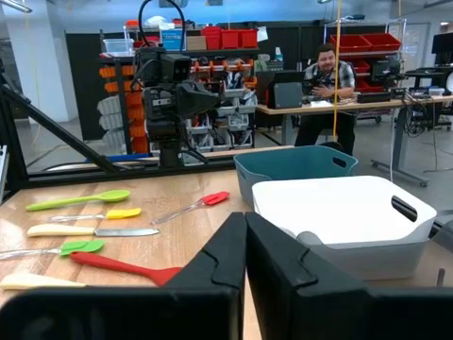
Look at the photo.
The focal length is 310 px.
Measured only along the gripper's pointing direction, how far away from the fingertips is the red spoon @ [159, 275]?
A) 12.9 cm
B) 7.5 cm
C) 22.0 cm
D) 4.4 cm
C
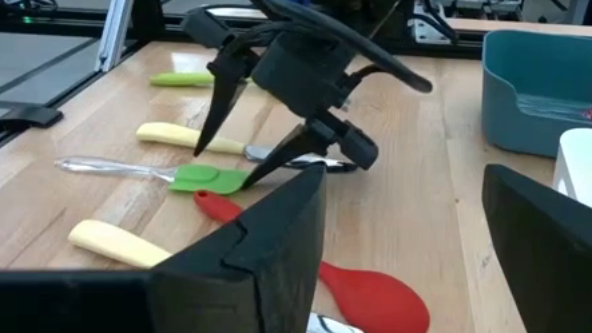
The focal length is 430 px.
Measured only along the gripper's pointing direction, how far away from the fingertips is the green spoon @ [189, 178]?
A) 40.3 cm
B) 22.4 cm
B
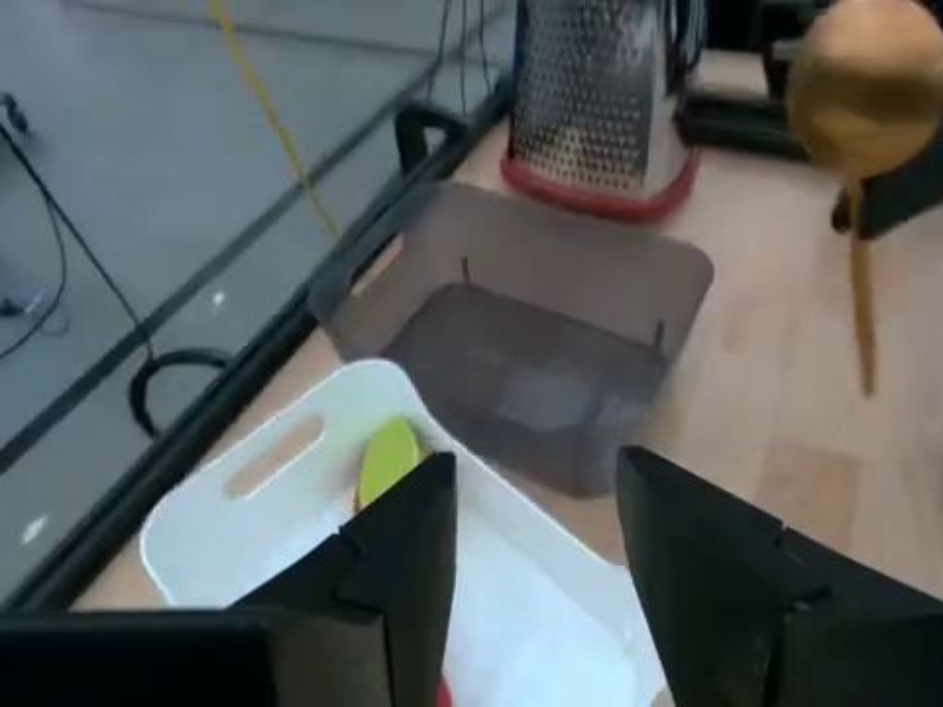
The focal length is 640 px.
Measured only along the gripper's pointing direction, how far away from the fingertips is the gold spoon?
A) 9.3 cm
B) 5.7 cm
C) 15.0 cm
A
